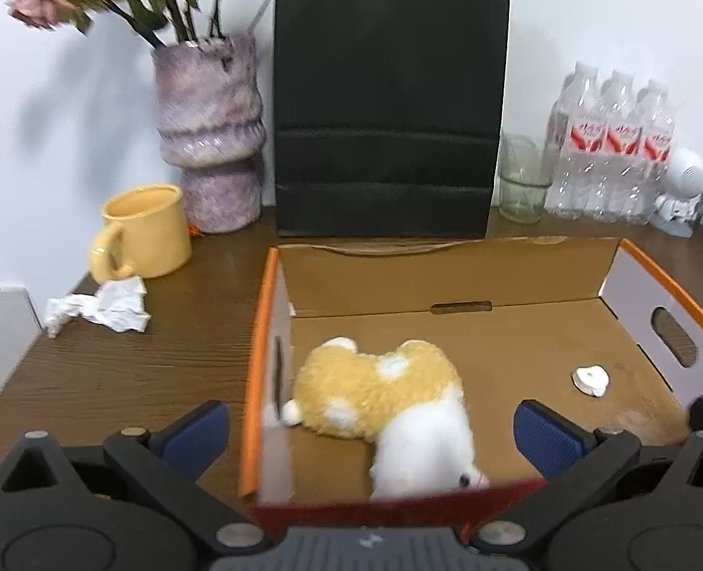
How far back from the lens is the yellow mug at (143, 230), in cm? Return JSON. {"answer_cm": 43.3}
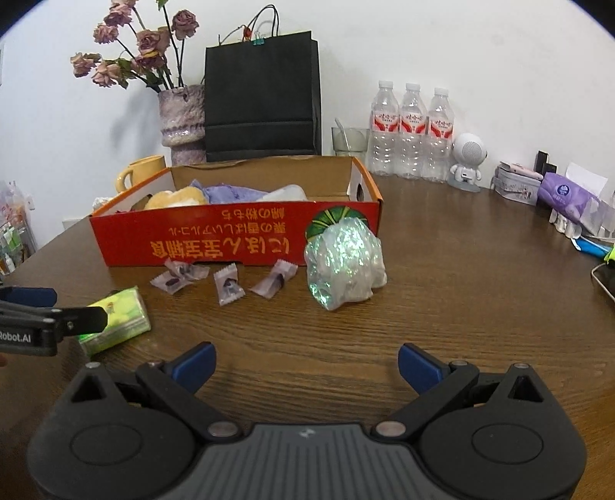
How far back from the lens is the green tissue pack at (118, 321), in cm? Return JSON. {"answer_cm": 19.3}
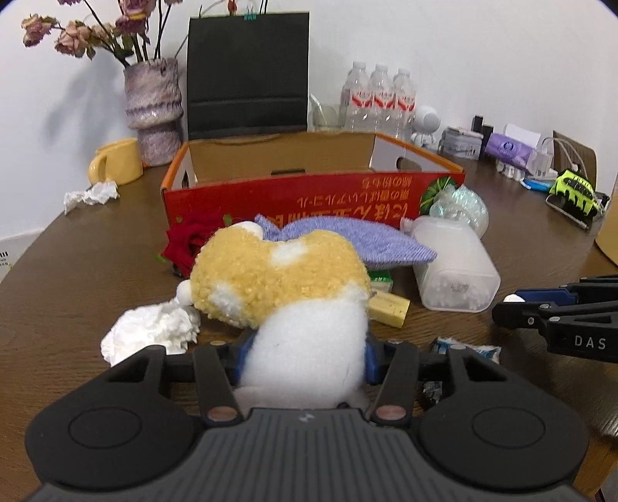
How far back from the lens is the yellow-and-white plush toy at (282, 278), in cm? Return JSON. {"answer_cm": 13.3}
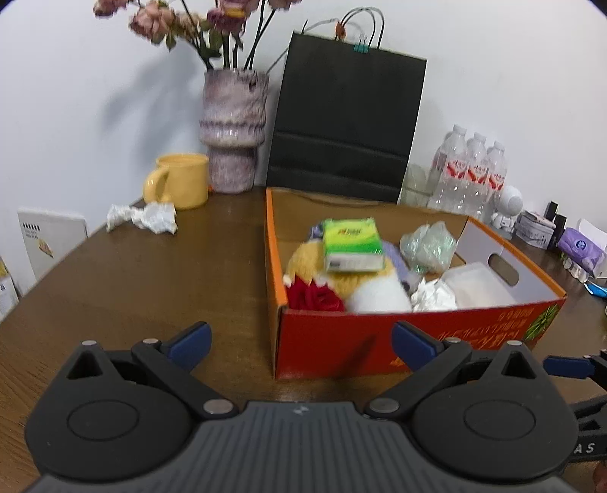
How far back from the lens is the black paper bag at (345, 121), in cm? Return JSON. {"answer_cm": 46.7}
